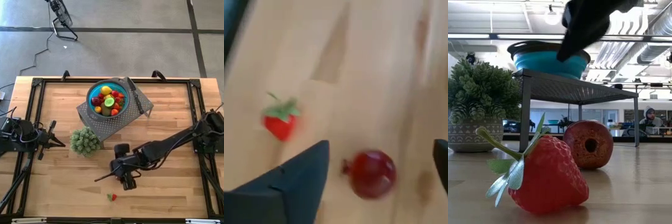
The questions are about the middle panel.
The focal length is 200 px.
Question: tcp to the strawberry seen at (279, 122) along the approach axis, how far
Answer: 0.084 meters

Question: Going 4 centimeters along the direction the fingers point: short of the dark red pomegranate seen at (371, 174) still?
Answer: yep

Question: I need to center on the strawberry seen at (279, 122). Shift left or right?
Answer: left

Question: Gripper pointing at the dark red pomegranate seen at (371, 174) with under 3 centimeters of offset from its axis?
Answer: nope

